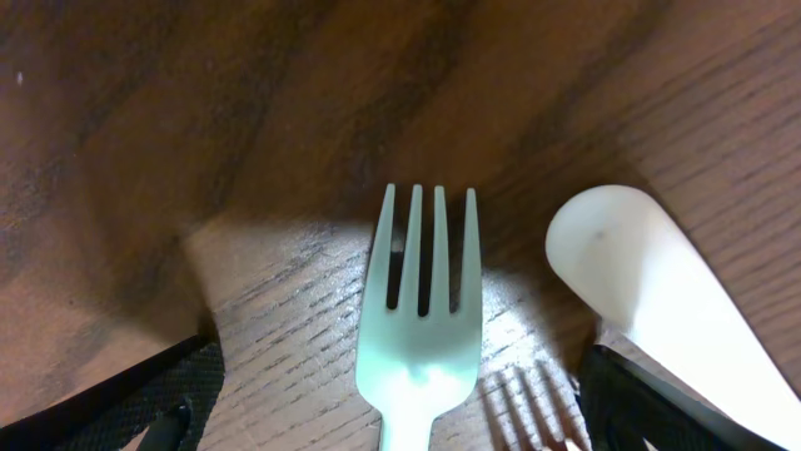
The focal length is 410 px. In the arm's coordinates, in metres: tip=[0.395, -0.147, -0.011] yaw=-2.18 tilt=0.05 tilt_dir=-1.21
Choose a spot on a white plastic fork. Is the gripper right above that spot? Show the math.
White plastic fork: pixel (418, 352)
Spot straight below the gripper: (395, 373)
Offset right in the image ~ 0.005 m
Offset up in the image ~ 0.014 m
Image right, in the arm's axes = (cos(yaw), sin(yaw)) = (cos(-2.18), sin(-2.18)) = (-0.572, -0.820)
Image up, in the arm's axes = (-sin(yaw), cos(yaw)) = (0.820, -0.572)
Move = offset right * image right + offset up * image up = 0.005 * (-0.572, -0.820) + 0.014 * (0.820, -0.572) = (0.009, -0.012) m
Target = tip + move = (0.395, -0.147) + (0.009, -0.012) = (0.404, -0.159) m
Length of the move = sqrt(0.009**2 + (-0.012)**2) = 0.015 m
Lined up (within 0.02 m)? 0.015 < 0.02, so yes
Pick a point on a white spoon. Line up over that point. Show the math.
White spoon: pixel (623, 257)
Spot straight below the gripper: (395, 373)
Offset right in the image ~ 0.045 m
Offset up in the image ~ 0.032 m
Image right, in the arm's axes = (cos(yaw), sin(yaw)) = (cos(-2.18), sin(-2.18)) = (-0.572, -0.820)
Image up, in the arm's axes = (-sin(yaw), cos(yaw)) = (0.820, -0.572)
Move = offset right * image right + offset up * image up = 0.045 * (-0.572, -0.820) + 0.032 * (0.820, -0.572) = (0.001, -0.055) m
Target = tip + move = (0.395, -0.147) + (0.001, -0.055) = (0.396, -0.202) m
Length of the move = sqrt(0.001**2 + (-0.055)**2) = 0.055 m
Lined up before the move (within 0.02 m)? 0.055 >= 0.02, so no
